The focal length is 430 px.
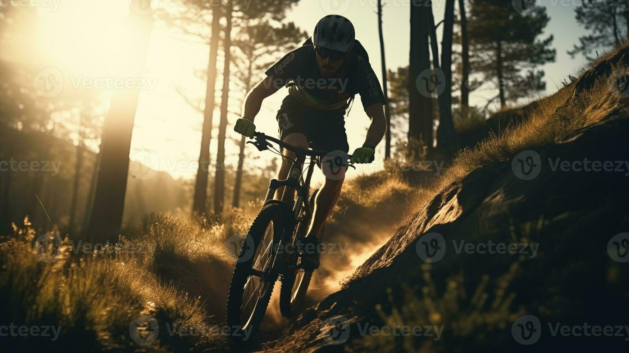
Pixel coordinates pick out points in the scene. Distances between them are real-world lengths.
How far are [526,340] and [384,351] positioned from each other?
2.65 ft

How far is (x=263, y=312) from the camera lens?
12.9 ft

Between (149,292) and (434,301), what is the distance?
9.88ft

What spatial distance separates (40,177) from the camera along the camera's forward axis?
43.8m

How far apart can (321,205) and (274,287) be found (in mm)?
2450

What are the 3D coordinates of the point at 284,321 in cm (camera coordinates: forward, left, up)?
(494, 35, -168)

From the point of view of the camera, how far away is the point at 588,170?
322 cm

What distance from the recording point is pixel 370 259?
514 cm

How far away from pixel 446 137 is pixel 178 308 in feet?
39.8

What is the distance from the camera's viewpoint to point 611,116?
12.3 feet

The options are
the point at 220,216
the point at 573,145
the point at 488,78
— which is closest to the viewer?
the point at 573,145

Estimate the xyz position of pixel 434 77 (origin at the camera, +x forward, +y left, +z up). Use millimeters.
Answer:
(13484, -3806, 3119)

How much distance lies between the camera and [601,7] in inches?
1231

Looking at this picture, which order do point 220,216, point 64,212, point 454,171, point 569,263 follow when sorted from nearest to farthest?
1. point 569,263
2. point 454,171
3. point 220,216
4. point 64,212

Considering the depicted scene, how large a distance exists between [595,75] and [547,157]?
2.45m

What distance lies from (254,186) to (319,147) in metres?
38.2

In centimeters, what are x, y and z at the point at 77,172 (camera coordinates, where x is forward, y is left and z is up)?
(3738, 2072, 36)

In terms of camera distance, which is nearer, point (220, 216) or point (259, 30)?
point (220, 216)

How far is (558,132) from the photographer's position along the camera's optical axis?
4.25 metres

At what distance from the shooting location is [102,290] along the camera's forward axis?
368 centimetres

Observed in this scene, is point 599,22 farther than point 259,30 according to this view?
Yes

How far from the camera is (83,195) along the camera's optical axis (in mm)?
78438

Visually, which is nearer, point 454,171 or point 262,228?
point 262,228
